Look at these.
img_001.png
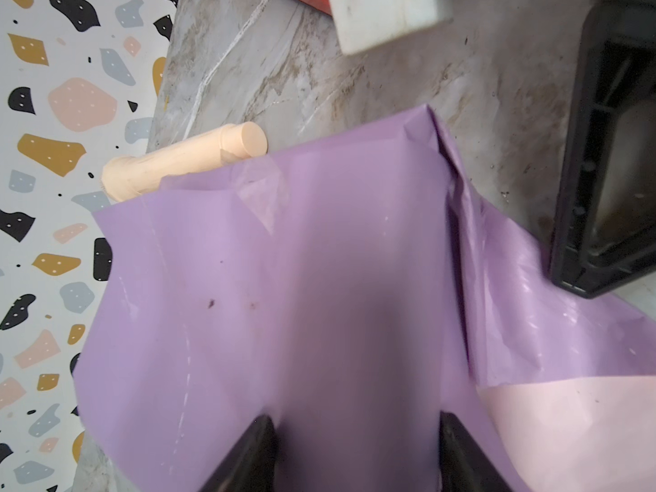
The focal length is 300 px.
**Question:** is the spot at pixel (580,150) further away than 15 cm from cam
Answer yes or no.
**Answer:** No

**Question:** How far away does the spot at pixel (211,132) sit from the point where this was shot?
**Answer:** ~24.9 cm

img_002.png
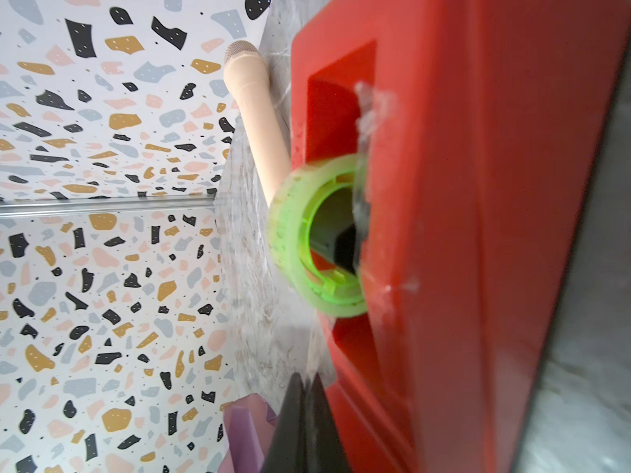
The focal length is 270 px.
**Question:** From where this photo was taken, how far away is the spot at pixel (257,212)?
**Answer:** ~38.7 cm

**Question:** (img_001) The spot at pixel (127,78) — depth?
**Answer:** ~43.0 cm

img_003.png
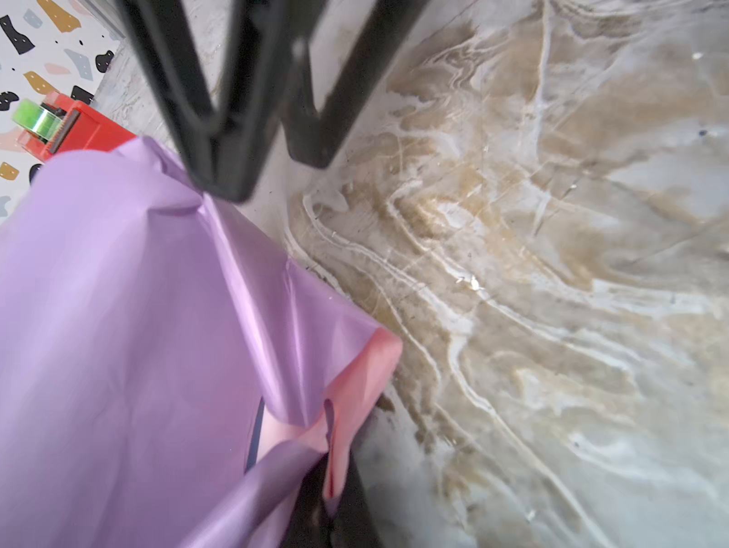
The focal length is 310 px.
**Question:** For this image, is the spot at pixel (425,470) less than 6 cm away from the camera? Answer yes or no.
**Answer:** No

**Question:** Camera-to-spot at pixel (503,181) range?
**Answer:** ~11.9 cm

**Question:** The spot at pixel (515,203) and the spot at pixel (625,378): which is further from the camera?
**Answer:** The spot at pixel (515,203)

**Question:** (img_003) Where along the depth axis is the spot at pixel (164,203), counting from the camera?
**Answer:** ~8.1 cm

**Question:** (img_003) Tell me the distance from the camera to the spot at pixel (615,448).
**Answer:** ~7.9 cm

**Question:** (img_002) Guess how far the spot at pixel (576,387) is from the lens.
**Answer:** ~8.3 cm

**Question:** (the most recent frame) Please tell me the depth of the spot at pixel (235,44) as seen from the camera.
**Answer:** ~4.7 cm

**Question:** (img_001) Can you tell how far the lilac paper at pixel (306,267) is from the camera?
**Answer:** ~9.1 cm

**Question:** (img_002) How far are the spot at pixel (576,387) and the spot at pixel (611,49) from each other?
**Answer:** ~8.5 cm

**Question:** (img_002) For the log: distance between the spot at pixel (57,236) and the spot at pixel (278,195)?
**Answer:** ~91.8 cm

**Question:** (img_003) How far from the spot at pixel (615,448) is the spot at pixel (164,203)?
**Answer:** ~13.1 cm

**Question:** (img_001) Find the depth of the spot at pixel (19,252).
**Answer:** ~38.9 cm

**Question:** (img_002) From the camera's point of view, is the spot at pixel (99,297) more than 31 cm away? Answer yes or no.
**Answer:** Yes

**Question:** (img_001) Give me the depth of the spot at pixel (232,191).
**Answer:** ~12.1 cm

